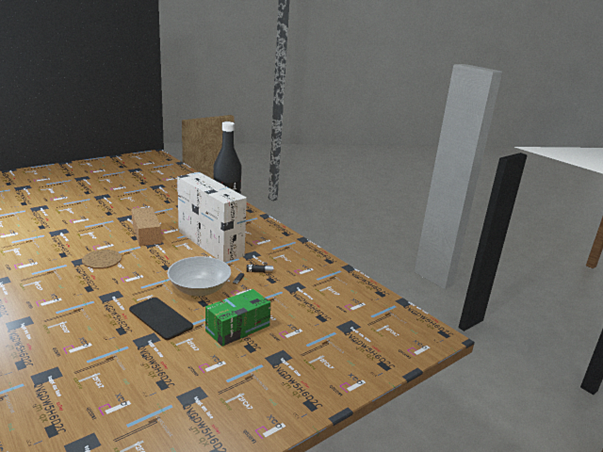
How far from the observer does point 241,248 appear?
134.8cm

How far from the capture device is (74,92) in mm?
1830

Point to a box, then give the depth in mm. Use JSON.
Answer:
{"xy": [212, 216], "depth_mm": 1309}

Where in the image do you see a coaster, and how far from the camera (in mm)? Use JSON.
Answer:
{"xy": [102, 259], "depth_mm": 1289}

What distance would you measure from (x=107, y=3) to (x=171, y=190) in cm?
68.2

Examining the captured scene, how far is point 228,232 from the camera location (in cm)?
129.8

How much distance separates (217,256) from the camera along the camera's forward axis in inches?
52.70

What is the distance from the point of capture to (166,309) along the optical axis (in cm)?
111.4

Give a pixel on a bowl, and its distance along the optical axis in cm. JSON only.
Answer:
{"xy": [199, 275], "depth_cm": 124.6}

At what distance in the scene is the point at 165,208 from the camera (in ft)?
5.244

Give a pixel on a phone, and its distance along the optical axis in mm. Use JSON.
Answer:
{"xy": [161, 318], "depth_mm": 1083}

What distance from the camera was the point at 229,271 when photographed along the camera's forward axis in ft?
3.956

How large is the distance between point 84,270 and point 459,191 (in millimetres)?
1841

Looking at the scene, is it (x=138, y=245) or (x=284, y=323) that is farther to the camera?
(x=138, y=245)

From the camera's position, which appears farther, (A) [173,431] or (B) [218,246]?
(B) [218,246]

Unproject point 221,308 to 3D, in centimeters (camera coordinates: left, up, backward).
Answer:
(15.7, -16.2, -104.2)

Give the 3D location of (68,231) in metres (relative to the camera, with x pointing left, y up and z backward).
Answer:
(0.626, -0.014, -1.418)

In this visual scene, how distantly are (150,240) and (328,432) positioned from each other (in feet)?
2.398

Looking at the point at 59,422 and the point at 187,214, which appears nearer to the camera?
the point at 59,422

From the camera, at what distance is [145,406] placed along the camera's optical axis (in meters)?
0.875

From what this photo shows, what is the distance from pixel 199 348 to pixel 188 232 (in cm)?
46.9
